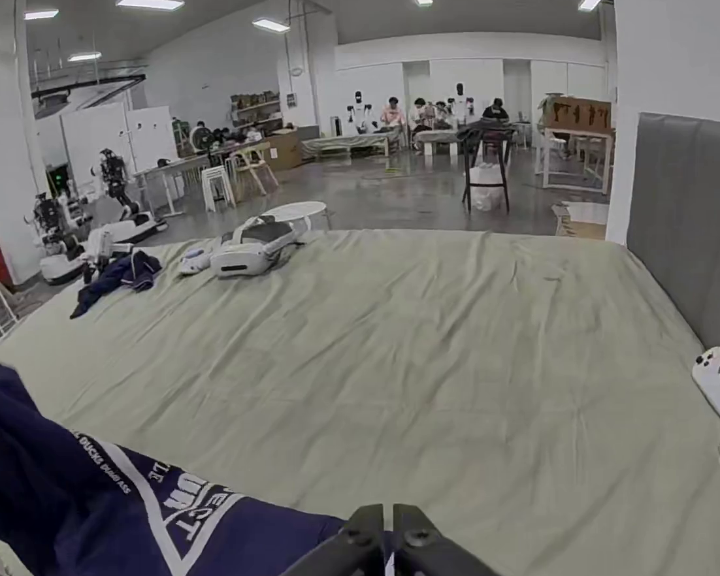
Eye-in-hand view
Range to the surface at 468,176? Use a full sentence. The depth of the surface at 468,176 is 2.960m.
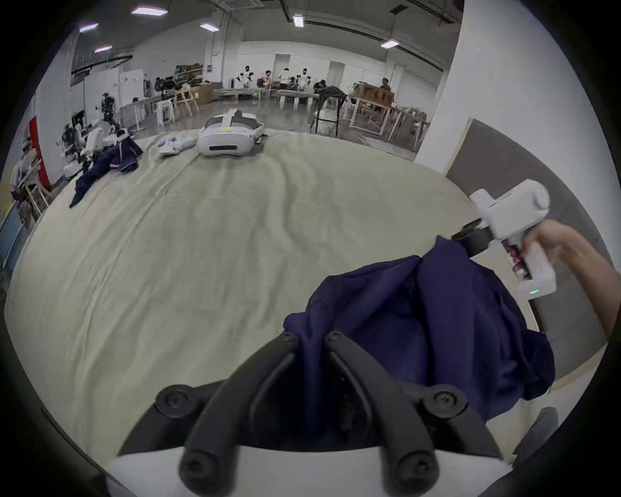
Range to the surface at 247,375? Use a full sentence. The depth of the surface at 247,375 is 0.062m.
